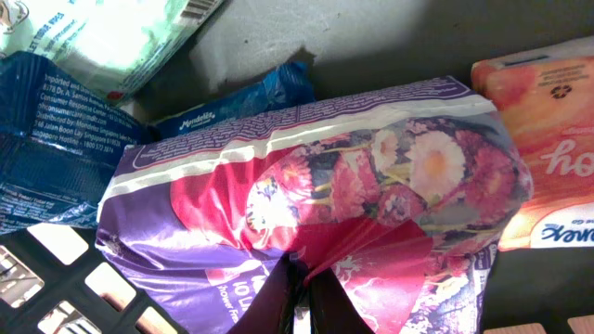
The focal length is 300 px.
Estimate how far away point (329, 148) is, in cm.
8.2
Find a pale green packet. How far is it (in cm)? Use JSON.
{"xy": [109, 40], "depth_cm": 9.7}
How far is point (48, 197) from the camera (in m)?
0.102
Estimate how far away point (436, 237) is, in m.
0.081
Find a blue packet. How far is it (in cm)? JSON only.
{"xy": [67, 134], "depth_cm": 10.3}
